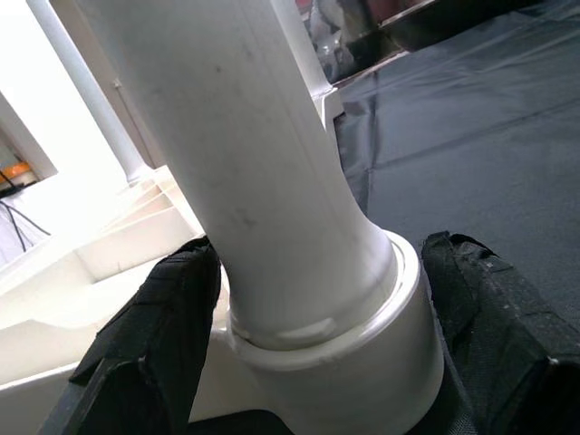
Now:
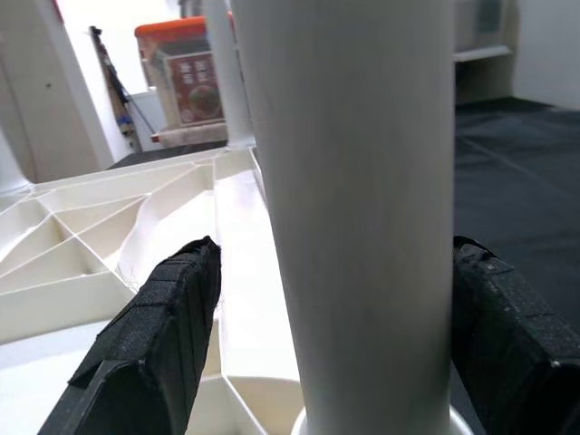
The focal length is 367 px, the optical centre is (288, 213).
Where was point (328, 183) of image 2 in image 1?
moved
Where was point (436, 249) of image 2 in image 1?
moved
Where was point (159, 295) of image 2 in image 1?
on the gripper
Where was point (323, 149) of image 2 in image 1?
moved
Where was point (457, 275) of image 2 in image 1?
on the gripper
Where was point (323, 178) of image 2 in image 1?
moved
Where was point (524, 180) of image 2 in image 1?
out of view
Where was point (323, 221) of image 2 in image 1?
moved
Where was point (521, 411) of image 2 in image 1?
on the gripper
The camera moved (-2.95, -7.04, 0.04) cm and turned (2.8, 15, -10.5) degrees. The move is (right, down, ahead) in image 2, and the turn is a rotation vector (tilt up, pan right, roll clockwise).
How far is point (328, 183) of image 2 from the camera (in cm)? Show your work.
Match in image 1: it moved, so can't triangulate
Estimated depth ≈ 6.5 cm
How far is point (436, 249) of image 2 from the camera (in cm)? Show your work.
Match in image 1: it moved, so can't triangulate
Estimated depth ≈ 7.0 cm
